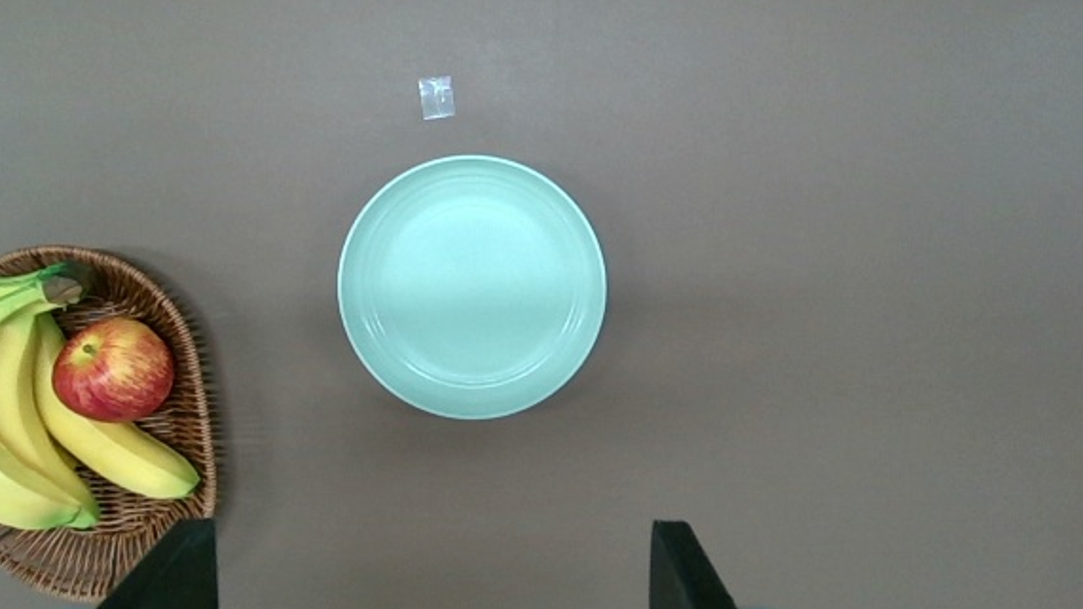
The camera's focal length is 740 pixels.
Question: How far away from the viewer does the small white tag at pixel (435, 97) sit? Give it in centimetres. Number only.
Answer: 54.9

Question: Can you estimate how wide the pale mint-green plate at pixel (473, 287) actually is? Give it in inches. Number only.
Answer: 7.8

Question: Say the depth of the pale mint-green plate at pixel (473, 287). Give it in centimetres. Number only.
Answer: 56.1

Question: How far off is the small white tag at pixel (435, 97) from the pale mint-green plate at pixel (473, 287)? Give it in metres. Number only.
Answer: 0.145

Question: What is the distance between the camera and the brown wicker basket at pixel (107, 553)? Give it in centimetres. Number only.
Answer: 58.4

